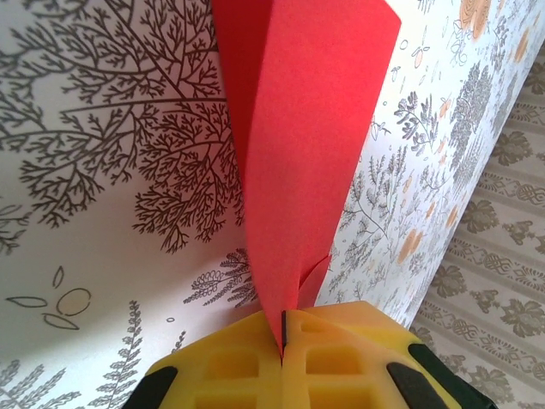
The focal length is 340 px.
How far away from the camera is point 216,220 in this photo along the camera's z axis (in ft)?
0.338

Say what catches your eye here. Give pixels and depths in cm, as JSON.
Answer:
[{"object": "table", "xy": [100, 212], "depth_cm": 7.3}, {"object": "folded red paper", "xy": [306, 152], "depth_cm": 11.8}]

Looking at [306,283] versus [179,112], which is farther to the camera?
[306,283]

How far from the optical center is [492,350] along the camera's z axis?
1.963 feet

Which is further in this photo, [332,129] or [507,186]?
[507,186]

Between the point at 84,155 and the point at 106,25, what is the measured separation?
0.081 ft

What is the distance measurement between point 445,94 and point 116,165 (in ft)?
0.805

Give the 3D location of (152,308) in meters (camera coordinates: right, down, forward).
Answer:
(-0.035, 0.030, 0.096)

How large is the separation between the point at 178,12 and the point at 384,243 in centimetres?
23.4

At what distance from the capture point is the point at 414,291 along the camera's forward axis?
1.662 feet

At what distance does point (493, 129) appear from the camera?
1.653ft

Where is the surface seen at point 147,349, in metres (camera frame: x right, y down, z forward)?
(-0.038, 0.044, 0.101)

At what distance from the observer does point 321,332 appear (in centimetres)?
7.6

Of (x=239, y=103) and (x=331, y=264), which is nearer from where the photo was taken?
(x=239, y=103)

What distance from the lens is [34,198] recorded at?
0.062m

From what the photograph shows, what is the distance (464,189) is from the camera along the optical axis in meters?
0.505

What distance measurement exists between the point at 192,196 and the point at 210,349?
0.040 metres

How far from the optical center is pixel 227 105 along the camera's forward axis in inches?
3.52
